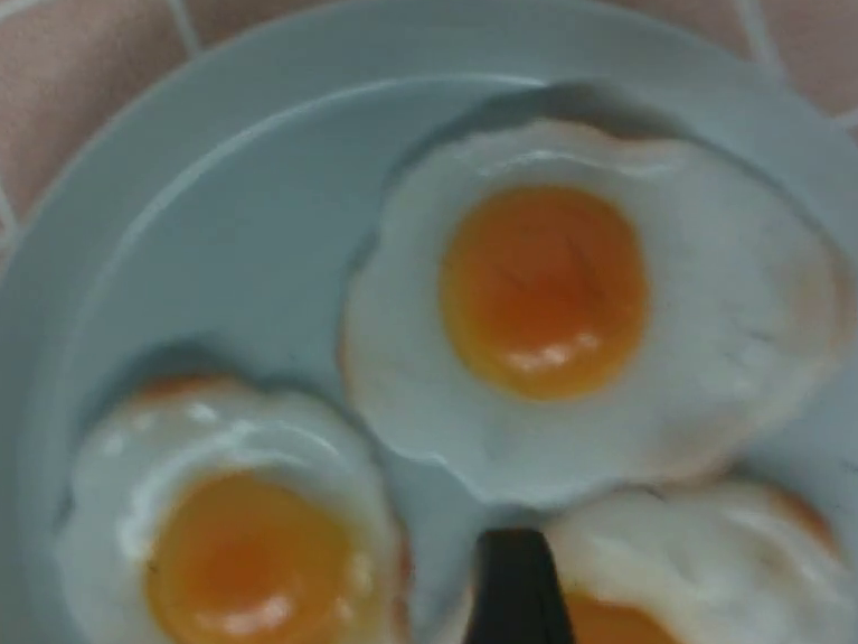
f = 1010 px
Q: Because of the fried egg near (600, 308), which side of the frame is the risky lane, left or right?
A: right
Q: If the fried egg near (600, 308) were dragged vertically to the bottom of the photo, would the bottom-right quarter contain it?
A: yes
